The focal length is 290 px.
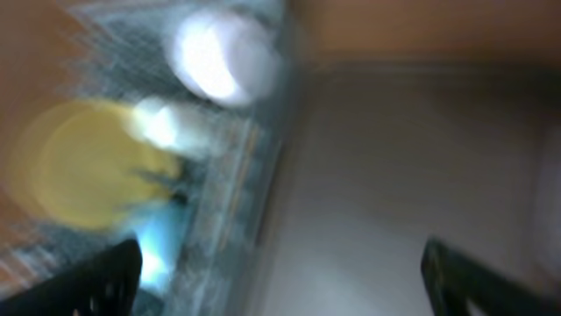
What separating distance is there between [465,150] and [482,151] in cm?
1.5

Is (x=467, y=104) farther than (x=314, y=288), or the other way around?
(x=314, y=288)

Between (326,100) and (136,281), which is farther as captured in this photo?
(326,100)

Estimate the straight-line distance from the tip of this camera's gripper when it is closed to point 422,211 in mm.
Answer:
261

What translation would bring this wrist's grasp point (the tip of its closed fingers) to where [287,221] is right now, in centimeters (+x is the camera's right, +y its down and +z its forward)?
(1.3, 5.1, 28.2)

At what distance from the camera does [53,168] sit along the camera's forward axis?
367 millimetres

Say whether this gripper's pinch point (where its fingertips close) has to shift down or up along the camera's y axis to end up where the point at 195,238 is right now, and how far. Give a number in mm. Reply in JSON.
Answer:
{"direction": "down", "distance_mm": 61}

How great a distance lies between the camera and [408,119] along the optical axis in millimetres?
328

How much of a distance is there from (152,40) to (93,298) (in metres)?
0.588

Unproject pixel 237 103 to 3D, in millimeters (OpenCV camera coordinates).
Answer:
(-53, -69, 366)

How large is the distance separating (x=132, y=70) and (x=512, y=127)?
0.628 metres

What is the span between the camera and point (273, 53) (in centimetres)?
35.2

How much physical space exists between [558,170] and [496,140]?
53mm

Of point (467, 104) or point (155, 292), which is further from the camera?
point (155, 292)

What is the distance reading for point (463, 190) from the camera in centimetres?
28.9

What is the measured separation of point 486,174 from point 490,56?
12.7cm

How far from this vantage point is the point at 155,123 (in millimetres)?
354

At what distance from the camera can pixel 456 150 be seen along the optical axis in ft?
0.981

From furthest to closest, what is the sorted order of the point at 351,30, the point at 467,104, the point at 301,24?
the point at 301,24, the point at 351,30, the point at 467,104

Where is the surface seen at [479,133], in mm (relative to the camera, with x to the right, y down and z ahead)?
(208, -24, 291)

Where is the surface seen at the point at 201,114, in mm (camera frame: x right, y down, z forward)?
(-105, -58, 390)

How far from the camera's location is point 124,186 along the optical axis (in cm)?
43.3

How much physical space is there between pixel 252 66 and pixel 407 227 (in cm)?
25.5

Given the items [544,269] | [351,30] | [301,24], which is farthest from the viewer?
[301,24]

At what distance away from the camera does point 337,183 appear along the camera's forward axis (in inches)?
13.99

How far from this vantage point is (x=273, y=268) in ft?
1.228

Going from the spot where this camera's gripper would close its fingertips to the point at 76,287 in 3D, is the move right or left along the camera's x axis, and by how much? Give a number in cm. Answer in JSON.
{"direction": "left", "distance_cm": 4.7}
